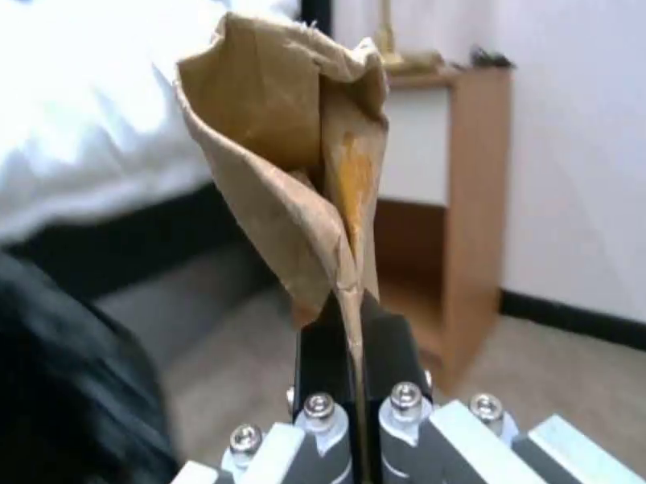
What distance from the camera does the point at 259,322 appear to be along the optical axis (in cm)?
98.2

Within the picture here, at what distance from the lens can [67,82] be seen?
561 mm

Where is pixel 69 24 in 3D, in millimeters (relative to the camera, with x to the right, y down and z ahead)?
(-376, -242, 585)

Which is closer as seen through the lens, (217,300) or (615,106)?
(615,106)

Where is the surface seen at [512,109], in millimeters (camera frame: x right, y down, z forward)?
(411, -215, 848)

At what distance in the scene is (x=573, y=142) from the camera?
0.785 m

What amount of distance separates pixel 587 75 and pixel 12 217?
97.8 centimetres

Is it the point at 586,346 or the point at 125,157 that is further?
the point at 586,346

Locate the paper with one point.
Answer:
(294, 176)

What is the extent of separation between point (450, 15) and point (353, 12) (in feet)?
0.879

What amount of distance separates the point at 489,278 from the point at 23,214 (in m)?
0.838

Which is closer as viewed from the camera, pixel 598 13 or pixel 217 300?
pixel 598 13

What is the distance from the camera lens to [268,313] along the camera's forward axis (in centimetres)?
101.8

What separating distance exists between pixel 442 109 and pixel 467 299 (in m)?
0.298

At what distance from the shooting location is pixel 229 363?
847mm

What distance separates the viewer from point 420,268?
1000 millimetres

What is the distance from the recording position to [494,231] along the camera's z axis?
849 mm

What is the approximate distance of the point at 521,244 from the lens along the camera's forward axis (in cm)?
88.3
